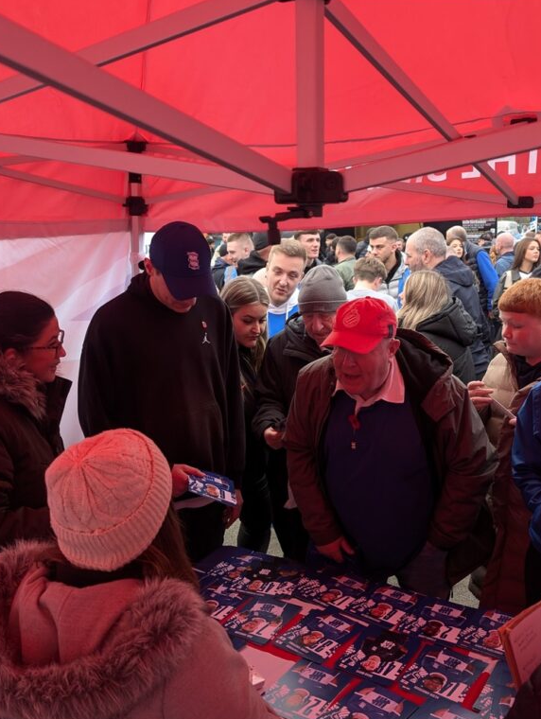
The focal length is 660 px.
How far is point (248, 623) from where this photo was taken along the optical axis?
1968mm

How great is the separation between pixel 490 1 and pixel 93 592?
6.31 feet

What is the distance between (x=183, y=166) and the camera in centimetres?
216

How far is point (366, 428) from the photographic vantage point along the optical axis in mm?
2290

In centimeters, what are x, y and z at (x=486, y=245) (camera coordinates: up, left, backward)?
(209, -397, -1212)

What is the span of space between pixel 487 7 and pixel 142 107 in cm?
121

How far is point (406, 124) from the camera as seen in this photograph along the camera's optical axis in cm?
264

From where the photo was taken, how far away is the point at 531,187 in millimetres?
2817

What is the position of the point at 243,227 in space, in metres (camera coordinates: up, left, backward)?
(0.66, 0.13, -3.32)

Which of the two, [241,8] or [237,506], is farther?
[237,506]

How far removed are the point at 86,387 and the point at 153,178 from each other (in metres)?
1.46

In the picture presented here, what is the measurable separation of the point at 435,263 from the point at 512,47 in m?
2.83

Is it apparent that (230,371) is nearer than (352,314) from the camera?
No

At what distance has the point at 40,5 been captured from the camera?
212 centimetres

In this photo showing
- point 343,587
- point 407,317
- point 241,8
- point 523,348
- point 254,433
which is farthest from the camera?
point 407,317

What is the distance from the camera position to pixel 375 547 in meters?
2.40

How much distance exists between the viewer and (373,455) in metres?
2.29

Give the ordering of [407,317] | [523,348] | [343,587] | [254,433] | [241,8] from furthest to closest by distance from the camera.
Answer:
[407,317] > [254,433] > [523,348] > [343,587] > [241,8]

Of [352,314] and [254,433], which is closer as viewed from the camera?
[352,314]

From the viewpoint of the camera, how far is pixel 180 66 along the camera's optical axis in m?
2.57

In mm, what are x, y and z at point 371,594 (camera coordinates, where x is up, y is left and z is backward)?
(-769, -329, -2113)

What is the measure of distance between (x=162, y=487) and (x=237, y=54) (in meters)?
1.83

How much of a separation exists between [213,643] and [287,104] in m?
2.10
